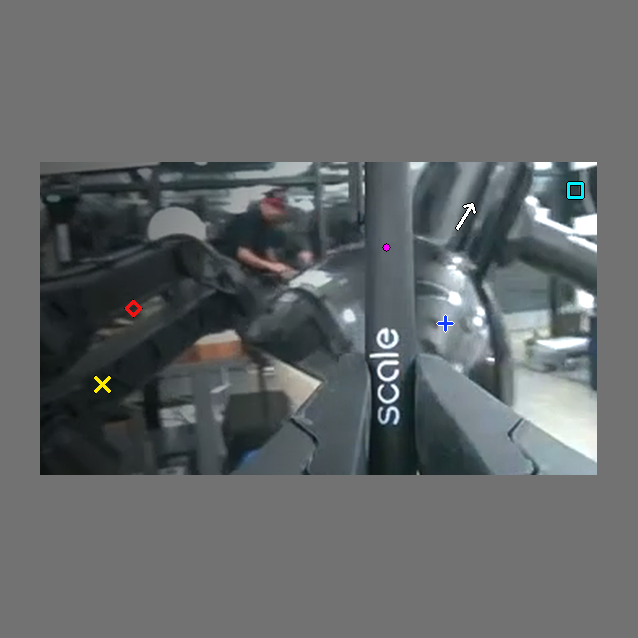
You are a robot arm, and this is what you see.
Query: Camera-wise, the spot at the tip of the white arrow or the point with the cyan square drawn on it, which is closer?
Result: The spot at the tip of the white arrow.
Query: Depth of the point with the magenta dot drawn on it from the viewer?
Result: 0.107 metres.
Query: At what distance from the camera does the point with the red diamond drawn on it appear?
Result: 0.416 metres.
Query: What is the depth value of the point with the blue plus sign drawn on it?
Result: 0.215 metres.
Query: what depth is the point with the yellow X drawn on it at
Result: 0.385 metres.
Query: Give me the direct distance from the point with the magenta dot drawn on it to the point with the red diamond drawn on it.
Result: 0.346 metres.
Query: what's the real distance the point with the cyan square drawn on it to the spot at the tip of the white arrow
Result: 4.038 metres.
